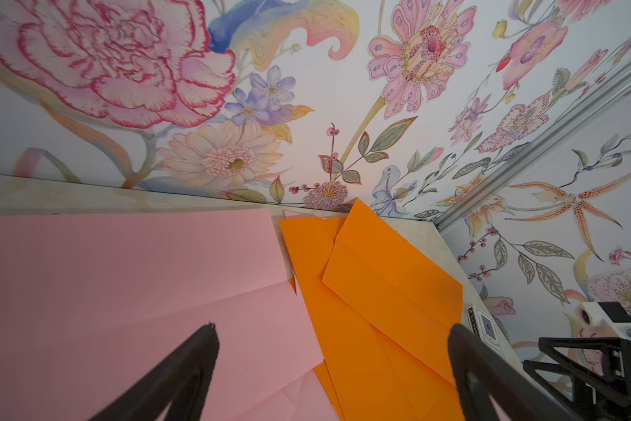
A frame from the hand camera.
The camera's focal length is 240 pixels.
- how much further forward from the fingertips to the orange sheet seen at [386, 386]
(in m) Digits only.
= 0.110
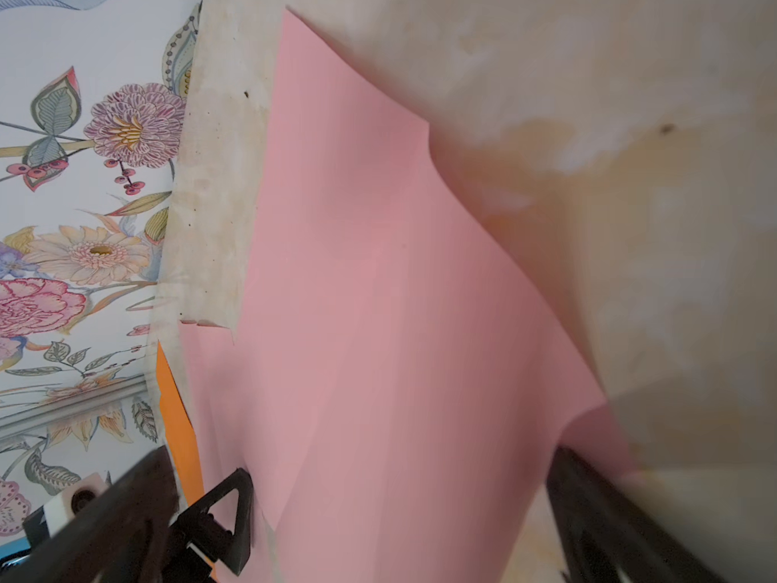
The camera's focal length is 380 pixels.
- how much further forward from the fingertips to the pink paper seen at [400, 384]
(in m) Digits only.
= 0.047
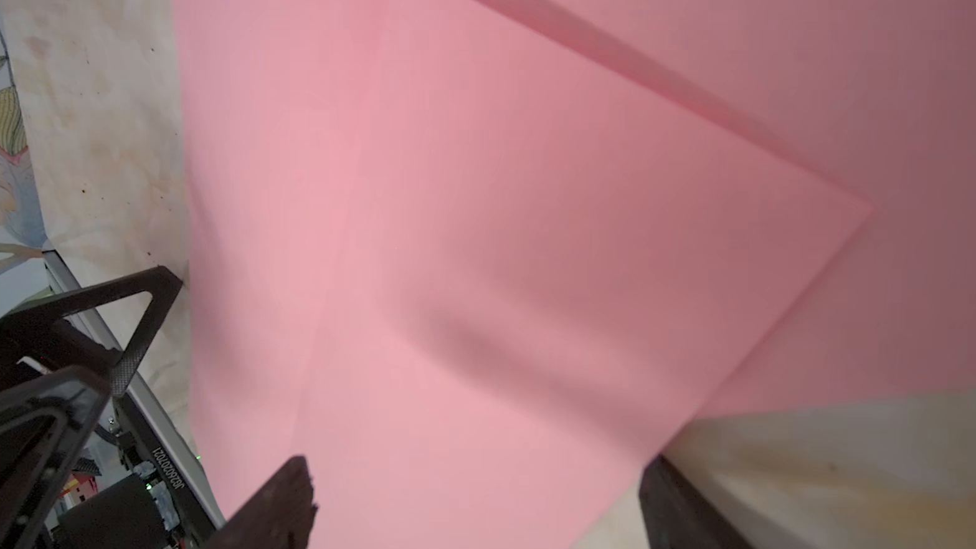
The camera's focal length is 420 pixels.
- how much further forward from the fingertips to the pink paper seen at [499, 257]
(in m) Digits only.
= 0.028
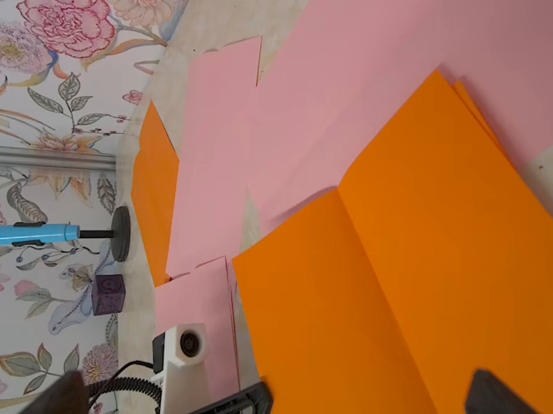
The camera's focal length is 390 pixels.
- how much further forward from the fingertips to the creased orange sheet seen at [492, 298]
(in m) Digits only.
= 0.079
